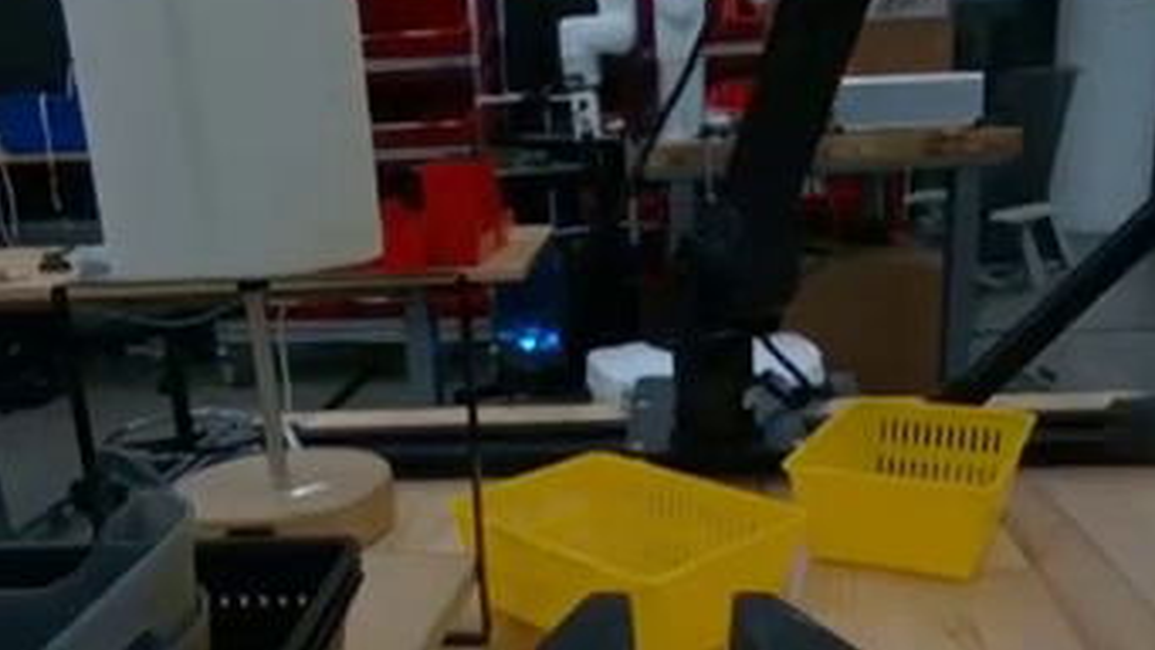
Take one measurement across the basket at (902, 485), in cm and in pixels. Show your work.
Physical span ≈ 11.7 cm
Edges: (789, 475), (1008, 496)
Span in pixels = √((1008 - 789)² + (496 - 475)²) = 220 px
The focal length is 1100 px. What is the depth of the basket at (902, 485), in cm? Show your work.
Distance = focal length × physical span / span in pixels = 1100 × 11.7 / 220 = 58.5 cm
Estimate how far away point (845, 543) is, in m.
0.62
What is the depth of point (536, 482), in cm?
62.1
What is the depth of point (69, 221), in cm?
453.4
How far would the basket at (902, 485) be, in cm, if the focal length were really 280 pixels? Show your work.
Distance = focal length × physical span / span in pixels = 280 × 11.7 / 220 = 14.9 cm
